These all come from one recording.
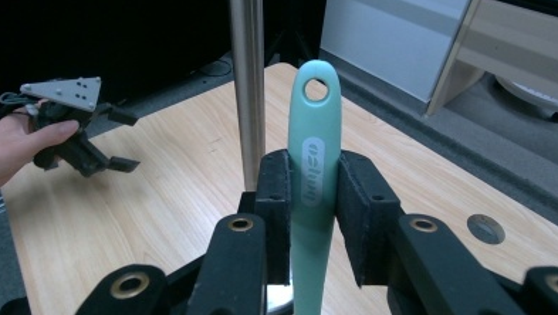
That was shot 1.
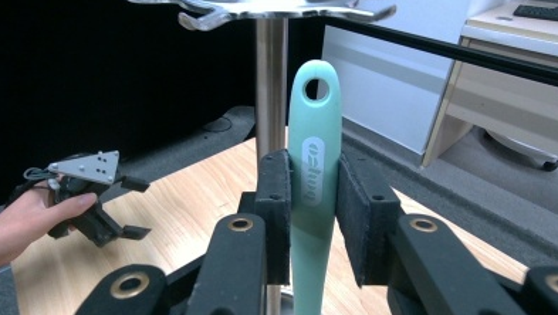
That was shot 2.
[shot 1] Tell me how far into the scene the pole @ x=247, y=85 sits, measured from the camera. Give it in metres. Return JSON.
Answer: {"result_m": 0.185}
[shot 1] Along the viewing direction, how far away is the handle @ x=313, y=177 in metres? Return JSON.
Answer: {"result_m": 0.101}
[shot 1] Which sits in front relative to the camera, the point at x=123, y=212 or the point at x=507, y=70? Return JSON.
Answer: {"result": "point at x=123, y=212"}
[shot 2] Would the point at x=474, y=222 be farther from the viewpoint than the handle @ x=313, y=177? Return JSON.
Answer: {"result": true}
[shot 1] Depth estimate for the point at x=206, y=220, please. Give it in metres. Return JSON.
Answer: {"result_m": 0.438}
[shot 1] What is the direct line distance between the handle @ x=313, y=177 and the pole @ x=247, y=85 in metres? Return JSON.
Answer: {"result_m": 0.102}
